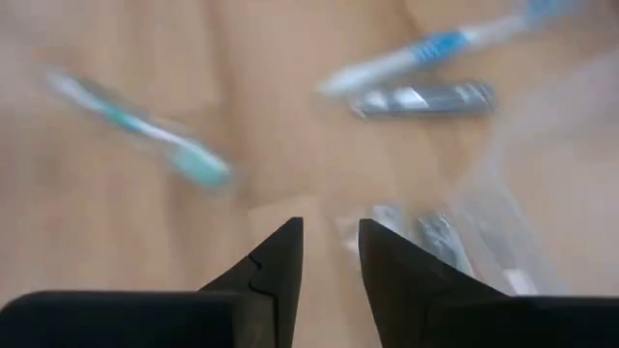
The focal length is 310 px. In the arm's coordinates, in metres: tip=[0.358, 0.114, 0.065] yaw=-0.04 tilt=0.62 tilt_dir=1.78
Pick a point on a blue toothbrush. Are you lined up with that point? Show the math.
Blue toothbrush: at (426, 53)
Going straight down, the gripper lands at: (349, 238)
Error right in the picture ≈ 0.052 m
Error up in the picture ≈ 0.112 m
Picture right, in the arm's axes = (cos(yaw), sin(yaw)) = (cos(-0.04), sin(-0.04)) = (0.999, -0.040)
Picture up, in the arm's axes = (-sin(yaw), cos(yaw)) = (0.040, 0.999)
Move = error right × picture right + error up × picture up = 0.052 × (0.999, -0.040) + 0.112 × (0.040, 0.999) = (0.056, 0.110) m
New position = tip + move = (0.358, 0.114) + (0.056, 0.110) = (0.414, 0.224) m
Length of the move = √(0.056² + 0.110²) = 0.123 m
Lined up (within 0.02 m)? 0.123 ≥ 0.02, so no
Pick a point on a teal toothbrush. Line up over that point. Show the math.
Teal toothbrush: at (200, 166)
Going straight down, the gripper lands at: (349, 238)
Error right in the picture ≈ -0.094 m
Error up in the picture ≈ 0.046 m
Picture right, in the arm's axes = (cos(yaw), sin(yaw)) = (cos(-0.04), sin(-0.04)) = (0.999, -0.040)
Picture up, in the arm's axes = (-sin(yaw), cos(yaw)) = (0.040, 0.999)
Move = error right × picture right + error up × picture up = -0.094 × (0.999, -0.040) + 0.046 × (0.040, 0.999) = (-0.092, 0.050) m
New position = tip + move = (0.358, 0.114) + (-0.092, 0.050) = (0.266, 0.164) m
Length of the move = √((-0.092)² + 0.050²) = 0.105 m
Lined up before moving (within 0.02 m)? 0.105 ≥ 0.02, so no
